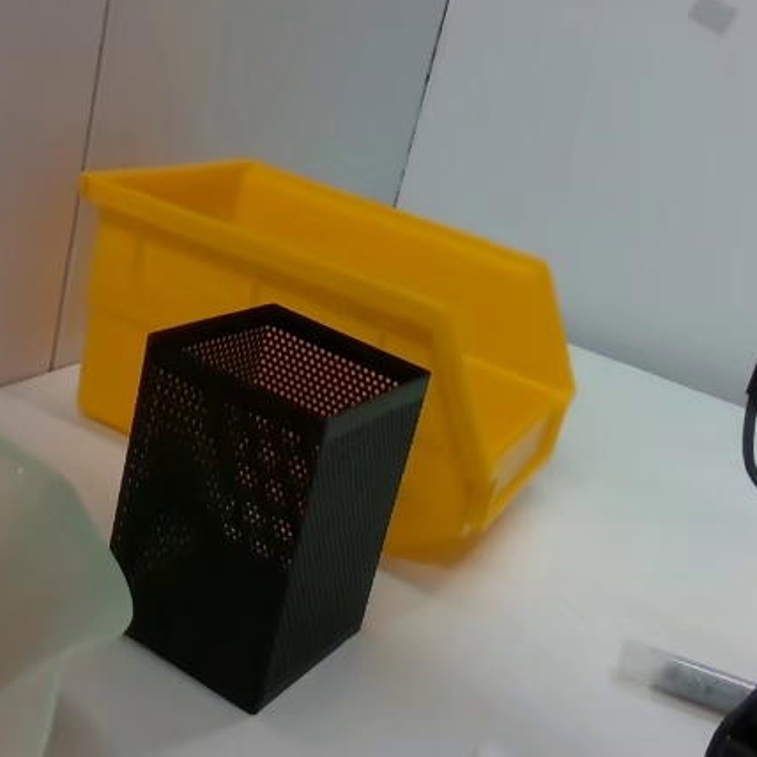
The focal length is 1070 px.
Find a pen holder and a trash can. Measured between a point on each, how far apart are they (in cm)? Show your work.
Pen holder: at (262, 501), depth ≈ 33.9 cm
Trash can: at (342, 278), depth ≈ 43.4 cm
Gap in the image plane ≈ 7.9 cm
Depth gap = 43.4 - 33.9 = 9.5 cm
Straight-line distance = √(gap in the image plane² + depth gap²) = √(7.9² + 9.5²) = 12.4 cm
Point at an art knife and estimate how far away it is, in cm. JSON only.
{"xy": [687, 672], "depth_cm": 42.4}
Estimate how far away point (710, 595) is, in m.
0.513
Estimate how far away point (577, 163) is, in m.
0.850
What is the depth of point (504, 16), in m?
0.843
